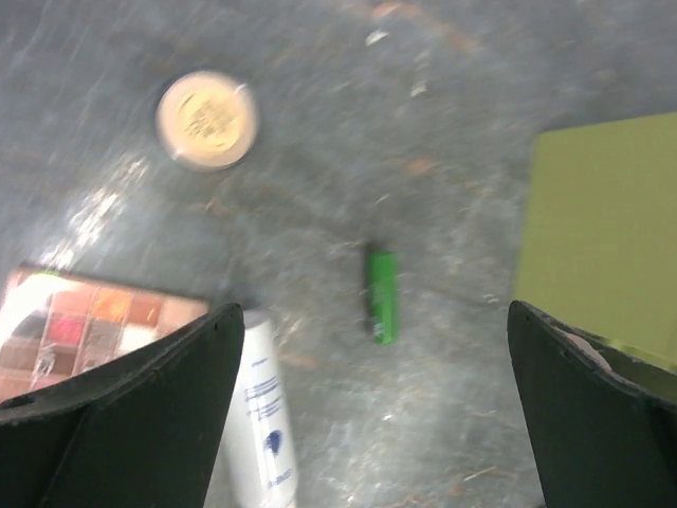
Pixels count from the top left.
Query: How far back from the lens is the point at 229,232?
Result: It's about 310 millimeters away.
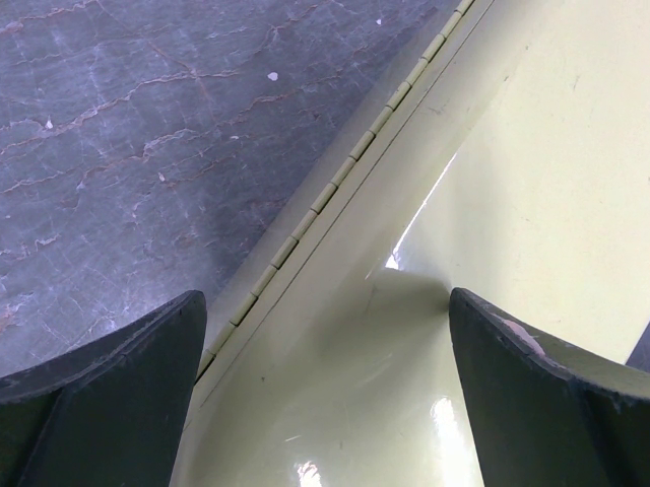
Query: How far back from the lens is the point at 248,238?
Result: It's about 327 millimeters away.
